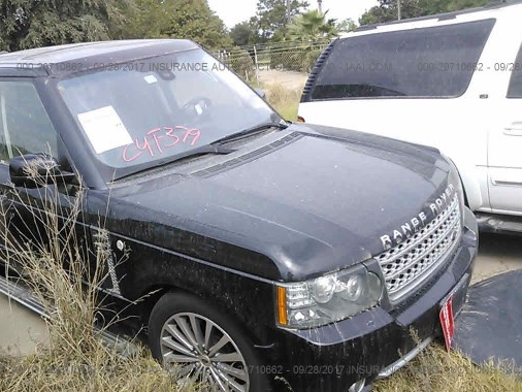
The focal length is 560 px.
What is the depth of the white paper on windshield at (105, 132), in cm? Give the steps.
Opposite edges: (94, 109), (115, 149)
Physical span: about 26.3 cm
Span in pixels = sqrt((115 - 94)^2 + (149 - 109)^2) = 45 px
Depth = focal length * physical span / span in pixels = 560 * 26.3 / 45 = 327.3 cm
